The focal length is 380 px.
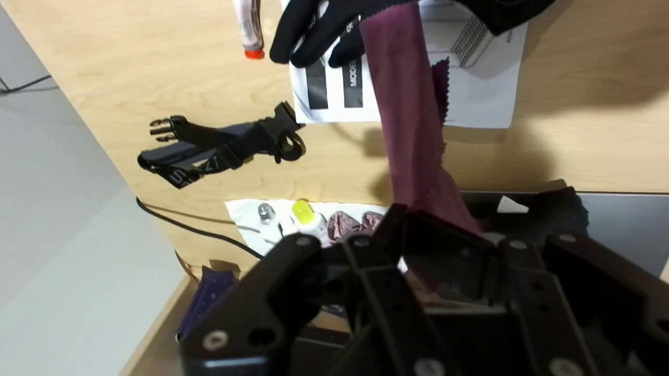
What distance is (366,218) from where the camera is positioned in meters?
0.491

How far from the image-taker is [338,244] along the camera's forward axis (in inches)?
4.89

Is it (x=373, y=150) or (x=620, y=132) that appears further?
(x=373, y=150)

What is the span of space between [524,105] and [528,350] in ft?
1.070

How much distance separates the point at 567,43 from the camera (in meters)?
0.308

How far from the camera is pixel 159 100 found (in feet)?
1.521

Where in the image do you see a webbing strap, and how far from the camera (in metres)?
[200, 136], 0.463 metres

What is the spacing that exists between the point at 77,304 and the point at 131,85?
0.373m

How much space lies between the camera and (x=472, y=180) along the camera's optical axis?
420mm

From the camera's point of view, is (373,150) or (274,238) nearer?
(373,150)

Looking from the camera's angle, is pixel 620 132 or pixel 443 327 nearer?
pixel 443 327

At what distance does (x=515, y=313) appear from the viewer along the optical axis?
85 mm

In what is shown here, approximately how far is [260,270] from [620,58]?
34.1 cm

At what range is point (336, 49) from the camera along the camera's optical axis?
0.353m

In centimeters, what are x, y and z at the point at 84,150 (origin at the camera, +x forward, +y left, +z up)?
(71.7, 47.0, 7.3)

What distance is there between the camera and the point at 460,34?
31.5cm

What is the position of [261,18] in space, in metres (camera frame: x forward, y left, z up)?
(0.362, 0.071, 0.162)

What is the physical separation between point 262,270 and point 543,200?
1.109 feet
